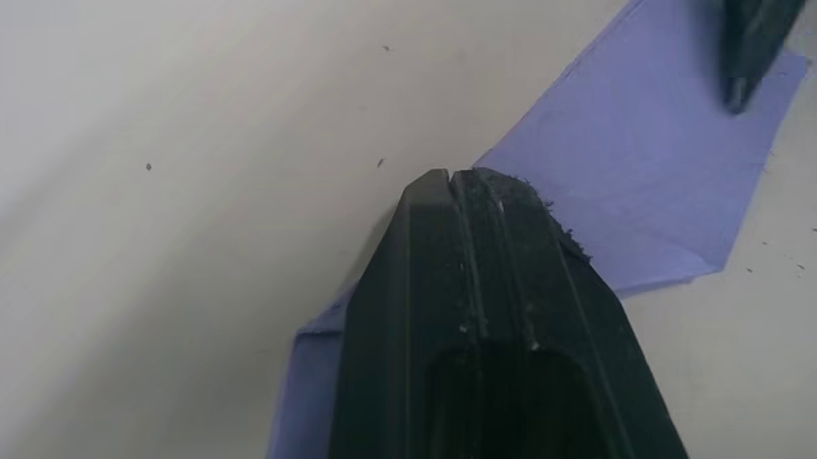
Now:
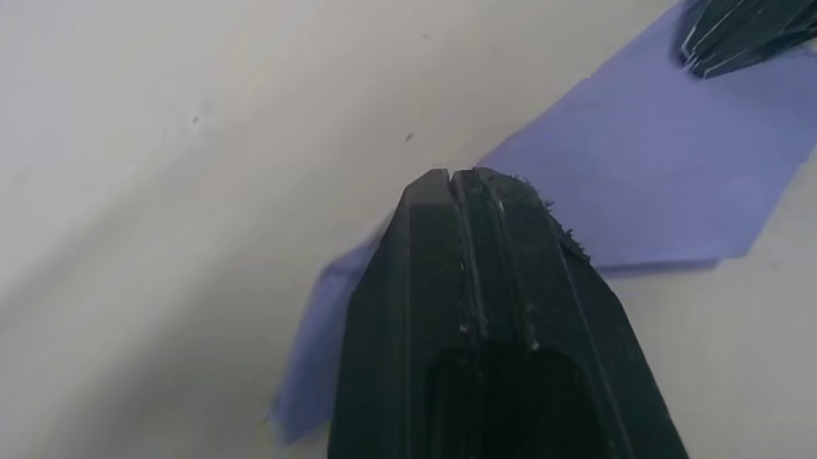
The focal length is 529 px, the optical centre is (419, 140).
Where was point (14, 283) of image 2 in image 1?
out of view
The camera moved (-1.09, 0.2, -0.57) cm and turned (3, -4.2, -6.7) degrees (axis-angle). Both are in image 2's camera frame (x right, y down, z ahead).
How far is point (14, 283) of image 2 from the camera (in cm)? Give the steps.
Same point in image 1: out of view, so can't triangulate
Depth ≈ 8.7 cm
